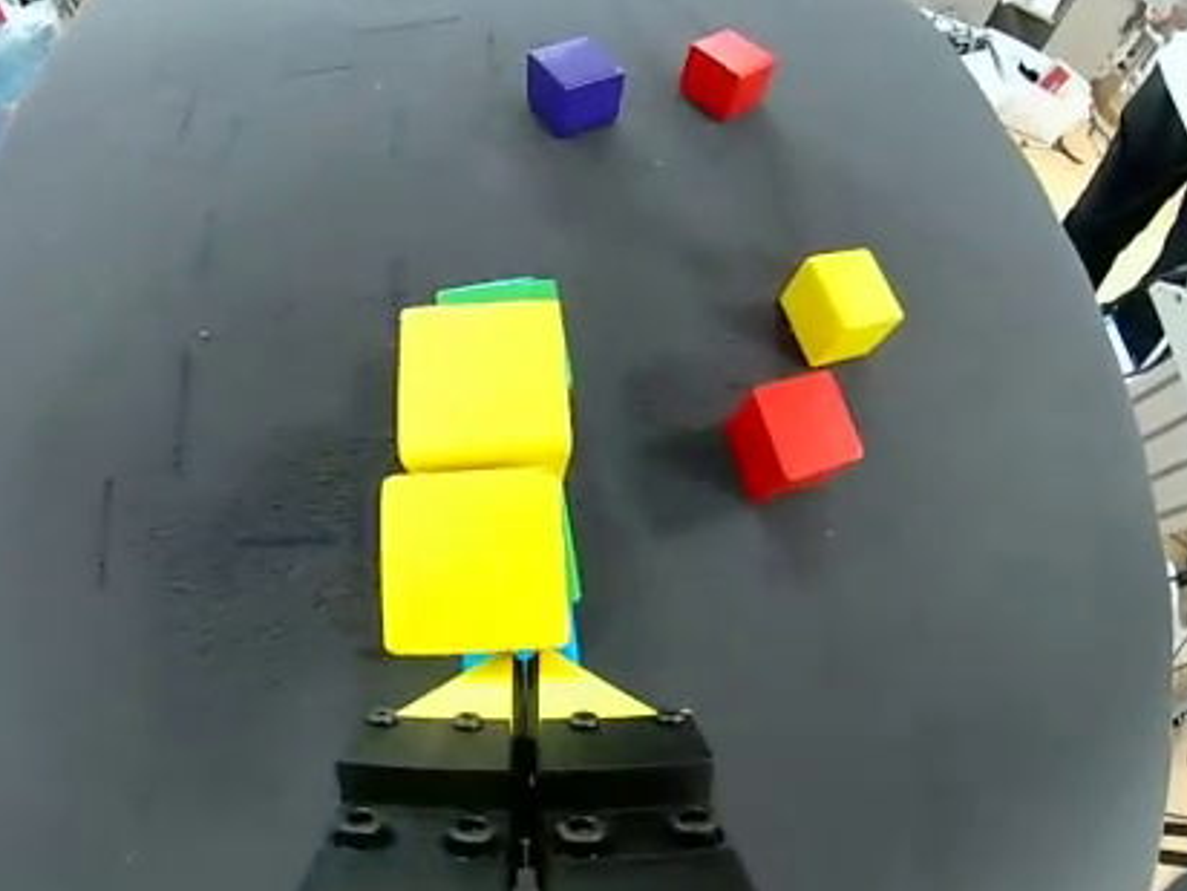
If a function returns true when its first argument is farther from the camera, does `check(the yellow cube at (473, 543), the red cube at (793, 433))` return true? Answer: No
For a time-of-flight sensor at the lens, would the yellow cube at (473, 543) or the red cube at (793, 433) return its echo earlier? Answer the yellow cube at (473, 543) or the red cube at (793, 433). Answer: The yellow cube
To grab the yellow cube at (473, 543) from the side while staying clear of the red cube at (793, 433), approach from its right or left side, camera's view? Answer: Left
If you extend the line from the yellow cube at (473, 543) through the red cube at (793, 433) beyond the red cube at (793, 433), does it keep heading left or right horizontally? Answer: Right
